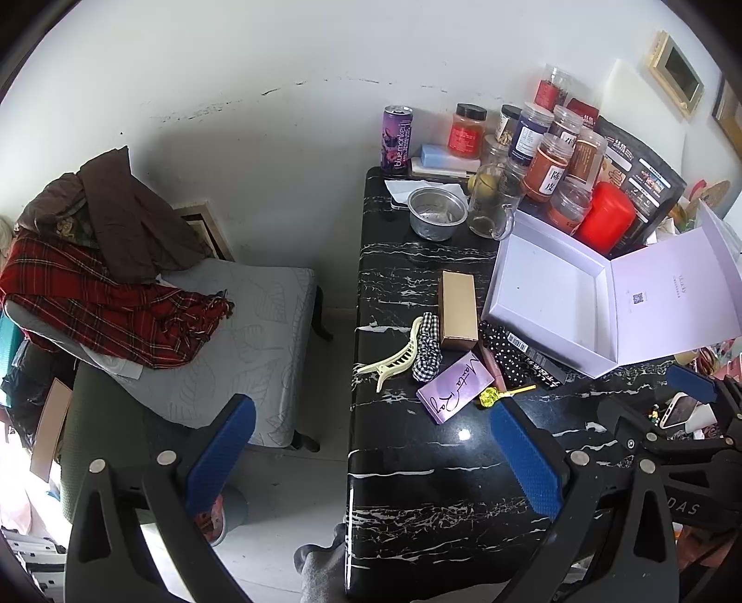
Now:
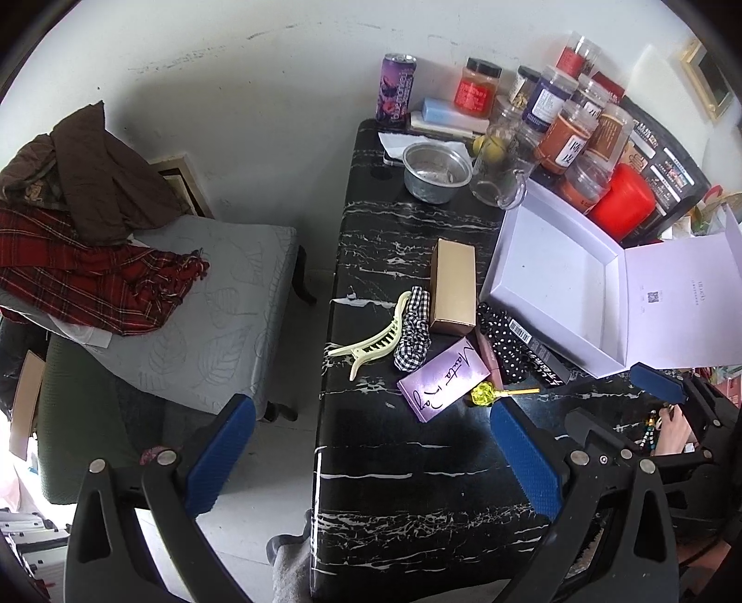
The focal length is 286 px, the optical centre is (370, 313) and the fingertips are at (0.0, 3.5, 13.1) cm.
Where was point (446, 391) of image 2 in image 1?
[458, 396]
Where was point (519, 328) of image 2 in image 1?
[516, 339]
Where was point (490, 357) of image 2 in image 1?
[493, 366]
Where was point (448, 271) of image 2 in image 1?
[452, 297]
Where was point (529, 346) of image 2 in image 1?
[527, 354]
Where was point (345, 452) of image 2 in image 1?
[374, 454]
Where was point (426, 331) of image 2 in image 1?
[437, 348]
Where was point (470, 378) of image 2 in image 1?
[478, 385]
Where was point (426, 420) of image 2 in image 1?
[442, 422]
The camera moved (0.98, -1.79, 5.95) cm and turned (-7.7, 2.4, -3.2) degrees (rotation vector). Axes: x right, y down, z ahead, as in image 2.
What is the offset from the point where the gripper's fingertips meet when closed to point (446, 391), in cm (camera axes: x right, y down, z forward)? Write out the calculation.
Match in image 1: (458, 396)
Lens distortion: too large to triangulate
Estimated depth ~ 26.9 cm
Right of the camera ~ 7.6 cm
Down from the camera ~ 7.7 cm
Offset = (right, down, depth) - fingertips = (7.6, 7.7, 26.9) - (0.0, 3.5, 13.1) = (7.6, 4.2, 13.8) cm
Between the fingers? no
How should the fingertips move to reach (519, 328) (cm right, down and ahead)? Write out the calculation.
Match in image 1: (516, 339)
Lens distortion: too large to triangulate
Estimated depth ~ 29.0 cm
Right of the camera ~ 16.8 cm
Down from the camera ~ 1.6 cm
Offset = (right, down, depth) - fingertips = (16.8, 1.6, 29.0) - (0.0, 3.5, 13.1) = (16.8, -1.9, 15.9) cm
Between the fingers? no
